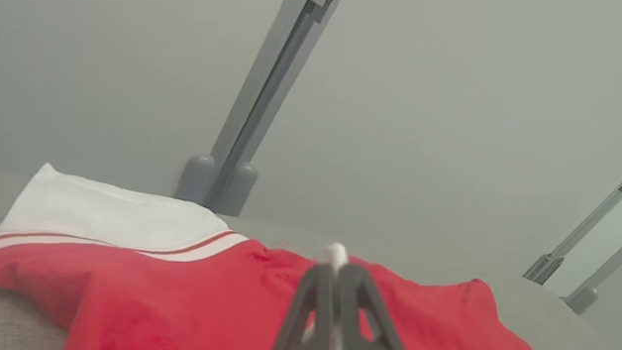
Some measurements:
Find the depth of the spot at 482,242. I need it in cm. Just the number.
114.4
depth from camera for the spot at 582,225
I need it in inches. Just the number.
49.6
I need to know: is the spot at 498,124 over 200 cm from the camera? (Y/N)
N.
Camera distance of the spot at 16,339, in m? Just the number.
0.205
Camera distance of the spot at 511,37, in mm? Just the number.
765
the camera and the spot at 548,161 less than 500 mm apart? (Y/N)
N.
